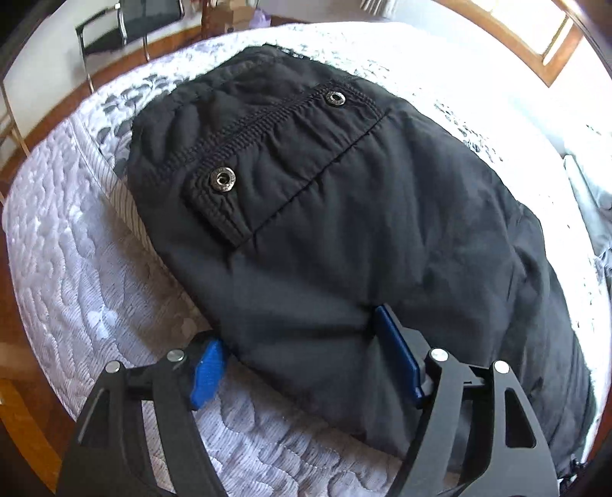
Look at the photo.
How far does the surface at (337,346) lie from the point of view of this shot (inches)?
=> 4.6 inches
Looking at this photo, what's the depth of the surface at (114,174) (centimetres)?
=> 14.7 centimetres
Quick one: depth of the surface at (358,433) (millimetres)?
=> 102 millimetres
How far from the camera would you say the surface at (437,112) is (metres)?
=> 0.339 metres
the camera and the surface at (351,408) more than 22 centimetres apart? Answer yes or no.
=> no
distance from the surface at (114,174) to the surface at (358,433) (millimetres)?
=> 267 millimetres
